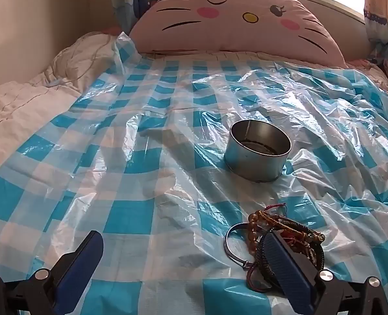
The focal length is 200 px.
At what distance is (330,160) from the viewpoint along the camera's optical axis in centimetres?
29.7

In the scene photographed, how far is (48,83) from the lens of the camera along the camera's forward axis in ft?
1.85

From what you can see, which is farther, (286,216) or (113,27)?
(113,27)

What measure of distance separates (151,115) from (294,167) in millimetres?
297

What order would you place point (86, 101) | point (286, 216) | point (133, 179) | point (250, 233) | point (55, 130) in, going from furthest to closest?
point (86, 101) → point (55, 130) → point (133, 179) → point (286, 216) → point (250, 233)

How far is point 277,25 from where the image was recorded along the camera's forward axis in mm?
729

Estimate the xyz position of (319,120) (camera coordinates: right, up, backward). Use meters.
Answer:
(0.279, 0.088, -0.377)

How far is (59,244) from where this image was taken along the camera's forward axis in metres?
0.16

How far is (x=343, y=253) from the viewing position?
0.16 meters

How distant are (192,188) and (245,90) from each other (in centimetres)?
38.9

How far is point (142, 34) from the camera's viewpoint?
784 millimetres

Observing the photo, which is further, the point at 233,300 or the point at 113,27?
the point at 113,27

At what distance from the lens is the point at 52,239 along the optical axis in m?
0.16

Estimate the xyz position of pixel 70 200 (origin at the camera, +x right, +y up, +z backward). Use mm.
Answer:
(-158, -53, -219)

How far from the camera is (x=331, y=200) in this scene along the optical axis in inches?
9.62

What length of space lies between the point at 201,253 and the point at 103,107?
40.9cm

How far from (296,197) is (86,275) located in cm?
26.1

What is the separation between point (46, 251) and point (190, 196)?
0.18 meters

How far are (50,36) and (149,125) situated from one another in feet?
2.66

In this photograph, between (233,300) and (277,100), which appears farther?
(277,100)

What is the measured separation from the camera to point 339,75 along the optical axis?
622 mm

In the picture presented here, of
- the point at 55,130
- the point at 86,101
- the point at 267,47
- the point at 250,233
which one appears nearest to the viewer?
the point at 250,233

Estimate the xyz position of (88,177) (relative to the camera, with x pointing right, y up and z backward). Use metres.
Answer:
(-0.154, -0.027, -0.265)
